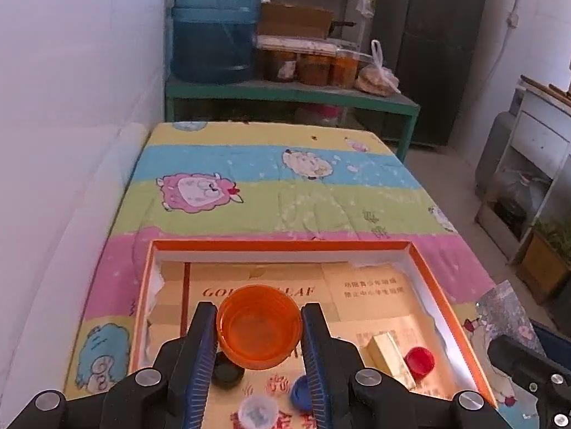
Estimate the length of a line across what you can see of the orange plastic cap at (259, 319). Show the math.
Actual size ≈ 3.1 cm
Edge pixels: (259, 284), (259, 370)
Apparent size = 370 - 284 = 86 px
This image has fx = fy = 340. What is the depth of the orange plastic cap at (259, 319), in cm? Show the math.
Distance = focal length * actual size / apparent size = 340 * 3.1 / 86 = 12.3 cm
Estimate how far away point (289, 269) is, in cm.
37.4
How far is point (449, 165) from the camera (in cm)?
196.1
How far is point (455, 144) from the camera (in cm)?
214.1
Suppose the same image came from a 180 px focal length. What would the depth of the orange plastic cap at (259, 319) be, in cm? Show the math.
Distance = focal length * actual size / apparent size = 180 * 3.1 / 86 = 6.5 cm
